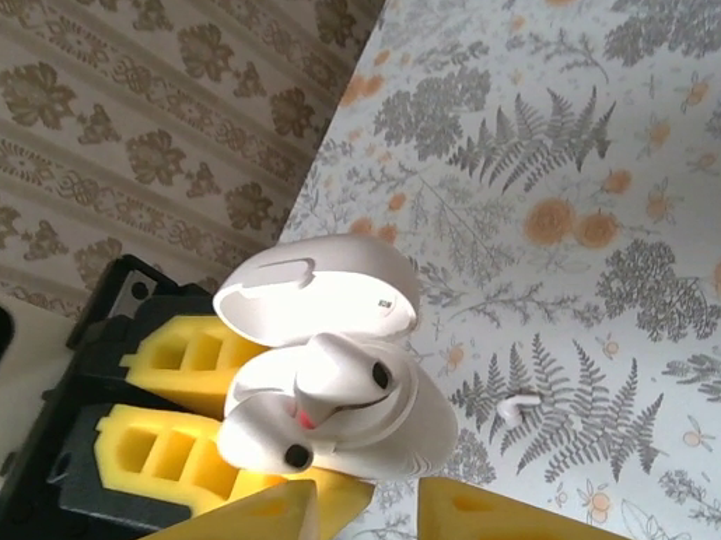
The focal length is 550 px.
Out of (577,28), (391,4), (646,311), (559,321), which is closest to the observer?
(646,311)

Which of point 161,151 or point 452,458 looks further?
point 161,151

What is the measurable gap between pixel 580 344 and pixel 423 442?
31.7 cm

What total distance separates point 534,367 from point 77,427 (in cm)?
33.1

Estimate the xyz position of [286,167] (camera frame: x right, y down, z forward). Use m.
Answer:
(-0.103, -0.143, 0.769)

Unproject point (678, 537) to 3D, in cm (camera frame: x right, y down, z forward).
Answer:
(18.1, 15.2, 30.1)

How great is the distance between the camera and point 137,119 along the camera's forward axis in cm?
63.8

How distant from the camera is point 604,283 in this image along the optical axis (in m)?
0.385

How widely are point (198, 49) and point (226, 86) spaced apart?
52mm

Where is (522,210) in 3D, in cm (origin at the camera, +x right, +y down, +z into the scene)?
(13.5, -4.9, 45.5)

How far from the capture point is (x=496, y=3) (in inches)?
22.46

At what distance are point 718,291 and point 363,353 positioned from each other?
32.7cm

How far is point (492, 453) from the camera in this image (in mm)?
397

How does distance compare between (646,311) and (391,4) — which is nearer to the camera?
(646,311)

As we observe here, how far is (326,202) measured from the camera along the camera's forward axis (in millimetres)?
653

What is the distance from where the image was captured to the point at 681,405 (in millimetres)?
324

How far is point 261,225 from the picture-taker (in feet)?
2.506

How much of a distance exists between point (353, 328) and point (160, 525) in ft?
0.194

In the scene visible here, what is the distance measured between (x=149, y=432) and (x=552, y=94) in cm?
45.4

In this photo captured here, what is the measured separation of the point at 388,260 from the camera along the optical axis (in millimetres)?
96

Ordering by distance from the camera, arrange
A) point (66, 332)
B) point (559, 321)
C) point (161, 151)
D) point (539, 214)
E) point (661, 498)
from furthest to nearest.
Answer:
point (161, 151)
point (539, 214)
point (559, 321)
point (661, 498)
point (66, 332)

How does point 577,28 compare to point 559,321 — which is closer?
point 559,321

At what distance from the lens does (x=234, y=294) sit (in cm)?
10.7
